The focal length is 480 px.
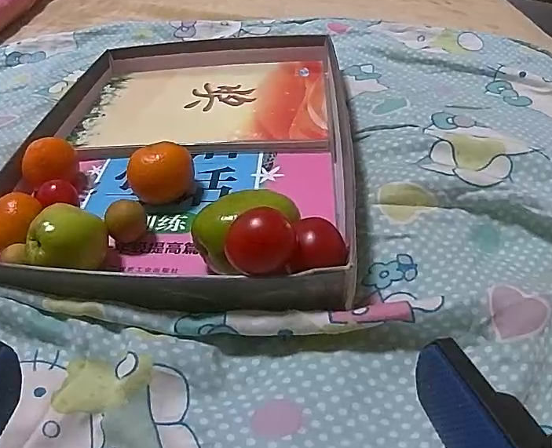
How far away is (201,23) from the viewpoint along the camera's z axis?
0.52 meters

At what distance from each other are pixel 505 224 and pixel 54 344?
0.26 metres

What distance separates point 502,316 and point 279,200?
122 millimetres

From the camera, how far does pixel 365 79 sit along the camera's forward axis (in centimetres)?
41.8

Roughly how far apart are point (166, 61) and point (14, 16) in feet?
1.49

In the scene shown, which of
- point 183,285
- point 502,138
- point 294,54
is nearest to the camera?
point 183,285

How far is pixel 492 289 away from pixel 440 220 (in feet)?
0.23

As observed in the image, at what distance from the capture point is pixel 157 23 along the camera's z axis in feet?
1.73

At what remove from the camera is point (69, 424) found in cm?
18.8

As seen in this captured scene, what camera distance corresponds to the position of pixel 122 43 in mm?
524

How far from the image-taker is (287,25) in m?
0.52

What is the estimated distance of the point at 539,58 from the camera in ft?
1.46

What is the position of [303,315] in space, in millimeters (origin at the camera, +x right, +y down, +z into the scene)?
(13, 41, 212)

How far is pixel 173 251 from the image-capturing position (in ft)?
0.86

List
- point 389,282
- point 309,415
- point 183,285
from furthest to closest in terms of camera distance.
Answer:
point 389,282 > point 183,285 > point 309,415

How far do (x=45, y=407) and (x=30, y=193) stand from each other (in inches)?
6.89

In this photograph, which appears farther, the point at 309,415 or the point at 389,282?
the point at 389,282

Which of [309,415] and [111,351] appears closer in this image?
[309,415]

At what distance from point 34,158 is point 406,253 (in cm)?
24.1

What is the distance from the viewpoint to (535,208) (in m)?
0.26

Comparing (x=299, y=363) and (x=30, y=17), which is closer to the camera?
(x=299, y=363)

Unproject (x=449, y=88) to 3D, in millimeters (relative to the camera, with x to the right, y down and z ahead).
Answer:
(158, -119, 402)

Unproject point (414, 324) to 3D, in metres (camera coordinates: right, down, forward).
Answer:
(0.062, 0.044, 0.205)
